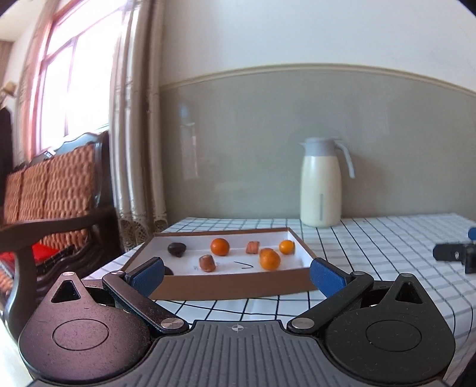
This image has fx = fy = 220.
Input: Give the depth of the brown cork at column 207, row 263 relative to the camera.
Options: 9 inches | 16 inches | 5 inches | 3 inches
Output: 16 inches
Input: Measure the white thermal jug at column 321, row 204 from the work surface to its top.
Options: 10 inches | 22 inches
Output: 10 inches
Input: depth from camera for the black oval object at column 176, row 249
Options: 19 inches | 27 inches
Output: 19 inches
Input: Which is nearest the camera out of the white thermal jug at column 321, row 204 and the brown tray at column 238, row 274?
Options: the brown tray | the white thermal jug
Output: the brown tray
